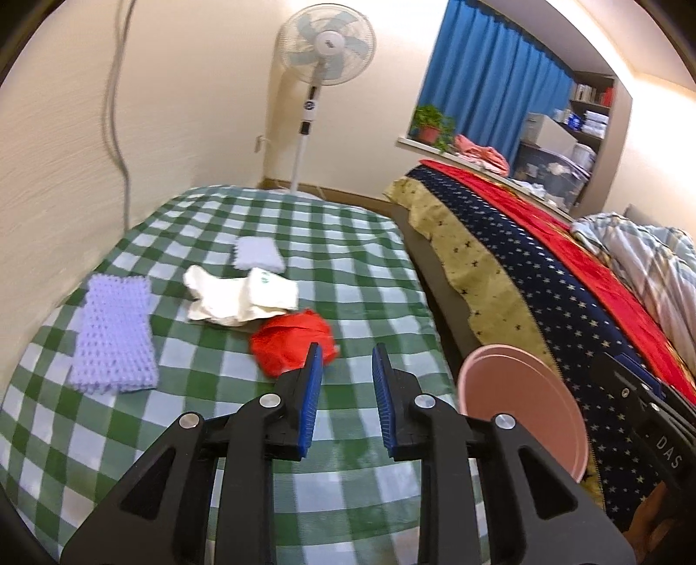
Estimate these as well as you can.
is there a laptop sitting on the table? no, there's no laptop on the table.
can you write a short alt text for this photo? a gripper reaches over a table with a green and white checked cover and a few soft, crumpled items on it, with a fan and a bed behind.
Now determine: the crumpled red wrapper @ (290,347) or the crumpled white wrapper @ (237,296), which is farther from the camera? crumpled white wrapper
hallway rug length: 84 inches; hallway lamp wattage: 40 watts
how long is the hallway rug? 84 inches
Figure out whether the surface at (459,398) or the small pale cloth @ (258,254) is nearer the camera. surface at (459,398)
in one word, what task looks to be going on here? tidying
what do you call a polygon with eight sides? an octagon
